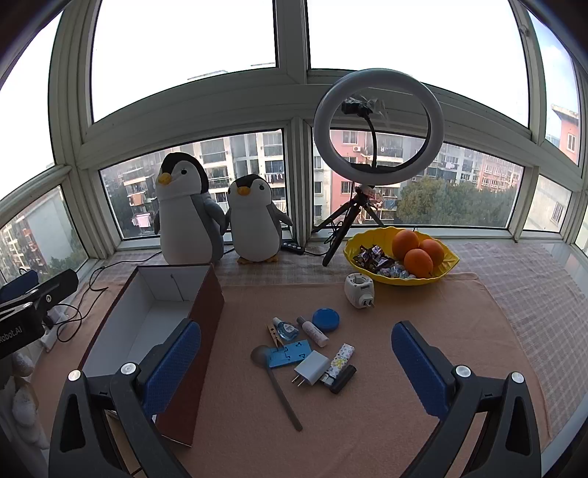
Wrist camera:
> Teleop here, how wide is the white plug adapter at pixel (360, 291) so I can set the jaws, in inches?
Something like 2.3 in.
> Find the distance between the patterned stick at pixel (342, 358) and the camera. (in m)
0.336 m, roughly.
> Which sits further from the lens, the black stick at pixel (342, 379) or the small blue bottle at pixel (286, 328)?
I'd go with the small blue bottle.
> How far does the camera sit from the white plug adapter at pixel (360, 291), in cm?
41.5 cm from the camera.
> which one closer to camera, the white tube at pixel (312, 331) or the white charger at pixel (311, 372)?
The white charger is nearer.
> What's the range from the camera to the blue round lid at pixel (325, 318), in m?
I'd estimate 0.404 m.
